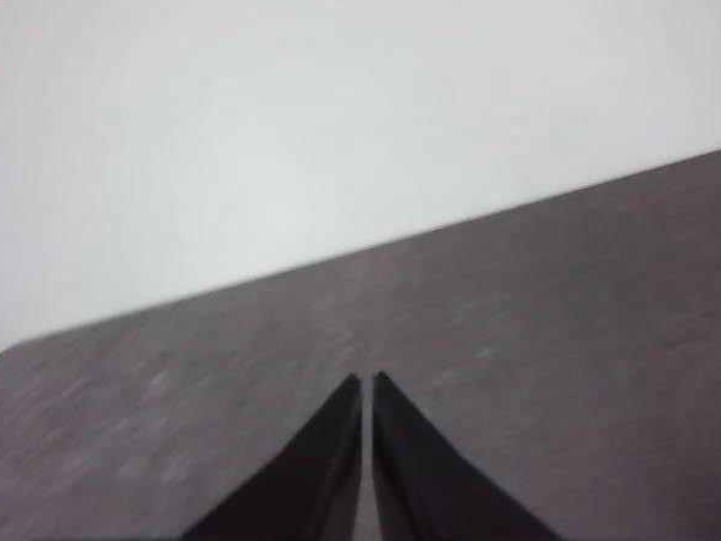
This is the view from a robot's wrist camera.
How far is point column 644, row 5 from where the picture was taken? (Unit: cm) I'd estimate 58.6 cm.
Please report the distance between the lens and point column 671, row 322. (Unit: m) 0.465 m from the camera.
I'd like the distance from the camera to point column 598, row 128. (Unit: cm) Its depth is about 65.9 cm.
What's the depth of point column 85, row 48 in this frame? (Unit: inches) 26.6 in from the camera.
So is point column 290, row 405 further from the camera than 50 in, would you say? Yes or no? No.
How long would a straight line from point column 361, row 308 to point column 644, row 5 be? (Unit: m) Somewhere around 0.456 m.
